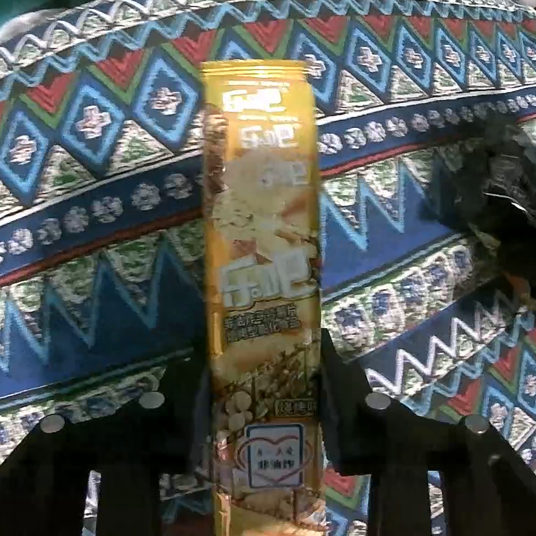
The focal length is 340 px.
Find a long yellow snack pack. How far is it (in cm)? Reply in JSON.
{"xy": [259, 144], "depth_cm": 10.3}
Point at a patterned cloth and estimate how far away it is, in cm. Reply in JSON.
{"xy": [15, 228], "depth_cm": 11.5}
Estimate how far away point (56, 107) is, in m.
0.12
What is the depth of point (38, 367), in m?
0.11
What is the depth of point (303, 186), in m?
0.10
